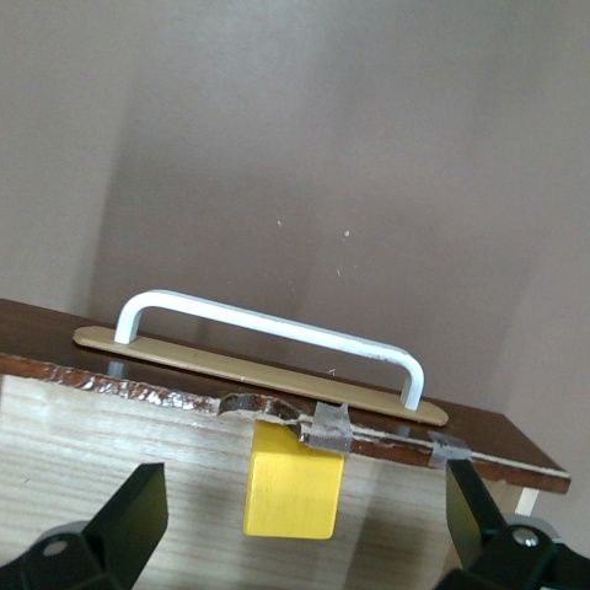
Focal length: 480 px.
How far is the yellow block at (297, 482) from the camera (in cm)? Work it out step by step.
Physical size ≈ 4.8 cm
Endpoints: (248, 477), (339, 488)
Size in the image = √((339 − 248)² + (488 − 477)²) = 92 px
Distance from the camera = focal length × physical size / size in the image = 480 × 4.8 / 92 = 25.0 cm
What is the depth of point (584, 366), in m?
0.439
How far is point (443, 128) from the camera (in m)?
0.377
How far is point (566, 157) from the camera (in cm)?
39.2
